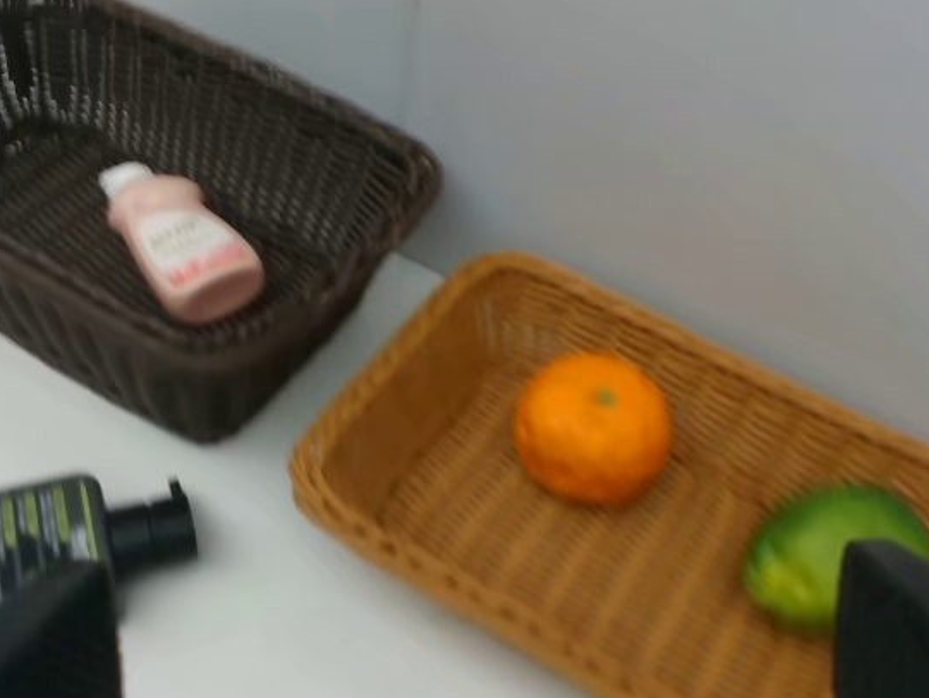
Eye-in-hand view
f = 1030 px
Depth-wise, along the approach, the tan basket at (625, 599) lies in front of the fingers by 0.303 m.
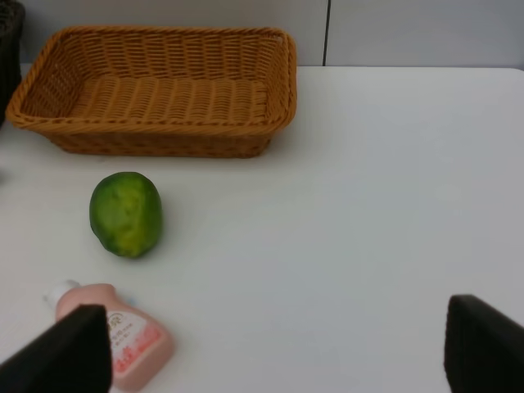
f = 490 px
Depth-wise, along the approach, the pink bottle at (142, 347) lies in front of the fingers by 0.180 m.
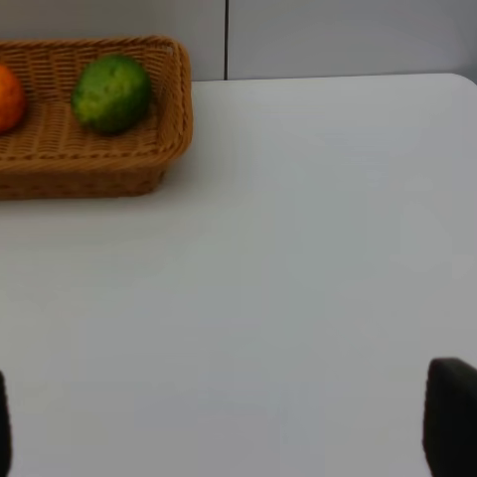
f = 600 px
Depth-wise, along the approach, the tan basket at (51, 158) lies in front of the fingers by 0.382 m.
